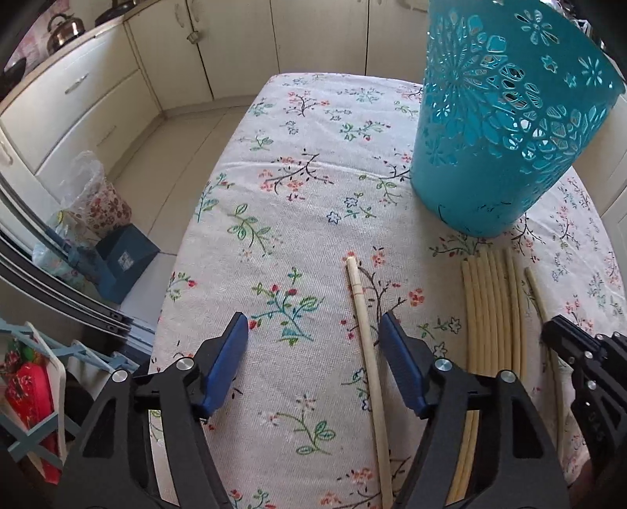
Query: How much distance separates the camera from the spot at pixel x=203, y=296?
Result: 13.2 centimetres
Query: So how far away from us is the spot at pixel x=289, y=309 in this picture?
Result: 12.8 centimetres
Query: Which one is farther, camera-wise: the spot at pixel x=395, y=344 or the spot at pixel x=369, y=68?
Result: The spot at pixel x=369, y=68
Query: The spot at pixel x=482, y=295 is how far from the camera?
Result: 12.5 centimetres
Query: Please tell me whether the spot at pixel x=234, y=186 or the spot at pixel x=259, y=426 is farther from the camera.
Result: The spot at pixel x=234, y=186
